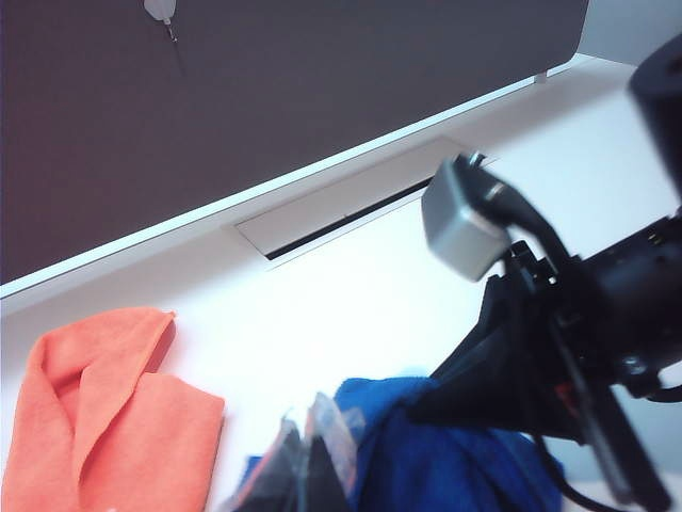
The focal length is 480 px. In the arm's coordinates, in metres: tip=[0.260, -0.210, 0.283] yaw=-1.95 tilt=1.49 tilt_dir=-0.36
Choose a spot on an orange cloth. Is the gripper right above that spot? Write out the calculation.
Orange cloth: pixel (107, 417)
Spot straight below the gripper: below the image
Offset right in the image ≈ -0.202 m
Offset up in the image ≈ 0.180 m
Image right, in the arm's axes = (cos(yaw), sin(yaw)) = (cos(-1.95), sin(-1.95)) = (-0.370, -0.929)
Image up, in the arm's axes = (-sin(yaw), cos(yaw)) = (0.929, -0.370)
Move = offset right × image right + offset up × image up = -0.202 × (-0.370, -0.929) + 0.180 × (0.929, -0.370) = (0.242, 0.121) m
Target = tip + move = (0.260, -0.210) + (0.242, 0.121) = (0.502, -0.089) m
Length of the move = √(0.242² + 0.121²) = 0.271 m
Lined up (within 0.02 m)? 0.271 ≥ 0.02, so no
